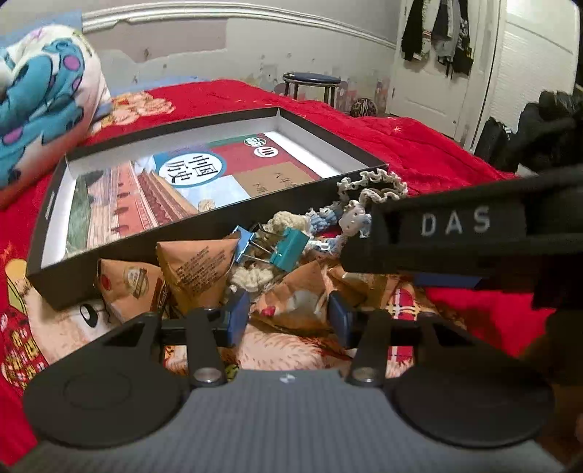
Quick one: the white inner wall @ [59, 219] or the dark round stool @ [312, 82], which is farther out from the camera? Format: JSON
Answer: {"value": "dark round stool"}
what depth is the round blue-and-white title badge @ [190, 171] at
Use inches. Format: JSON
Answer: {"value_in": 11.1}
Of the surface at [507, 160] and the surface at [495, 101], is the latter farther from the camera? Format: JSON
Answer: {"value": true}
